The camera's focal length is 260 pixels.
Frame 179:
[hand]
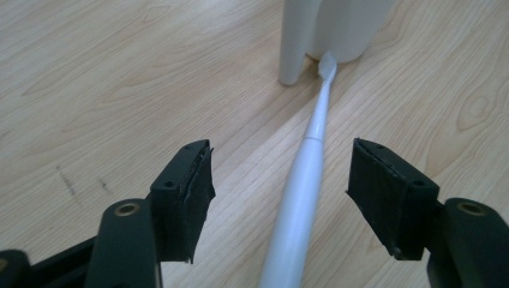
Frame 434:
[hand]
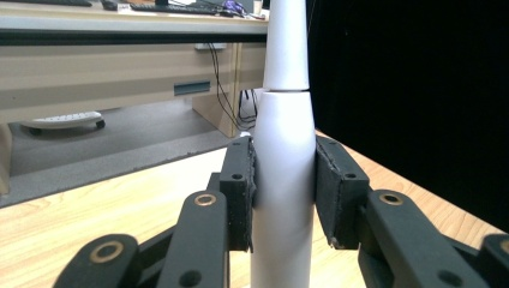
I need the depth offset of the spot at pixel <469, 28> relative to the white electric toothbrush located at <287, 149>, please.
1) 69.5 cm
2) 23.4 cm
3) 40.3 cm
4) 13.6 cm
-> 1
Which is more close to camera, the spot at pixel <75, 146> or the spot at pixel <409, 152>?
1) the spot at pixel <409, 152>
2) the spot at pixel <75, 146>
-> 1
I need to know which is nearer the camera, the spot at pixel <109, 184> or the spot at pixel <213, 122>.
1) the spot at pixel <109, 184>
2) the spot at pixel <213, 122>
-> 1
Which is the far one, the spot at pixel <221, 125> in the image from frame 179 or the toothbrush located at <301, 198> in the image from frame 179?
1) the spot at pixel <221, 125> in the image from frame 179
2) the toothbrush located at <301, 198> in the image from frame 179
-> 1
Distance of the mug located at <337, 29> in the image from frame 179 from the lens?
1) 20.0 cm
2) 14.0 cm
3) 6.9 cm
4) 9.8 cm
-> 1
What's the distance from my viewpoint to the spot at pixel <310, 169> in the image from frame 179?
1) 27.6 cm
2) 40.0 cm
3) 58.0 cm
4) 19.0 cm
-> 4
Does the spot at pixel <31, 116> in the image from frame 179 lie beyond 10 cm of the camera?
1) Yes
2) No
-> 1
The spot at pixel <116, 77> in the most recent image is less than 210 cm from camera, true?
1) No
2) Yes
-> 2
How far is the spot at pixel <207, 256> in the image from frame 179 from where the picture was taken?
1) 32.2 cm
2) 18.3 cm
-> 2
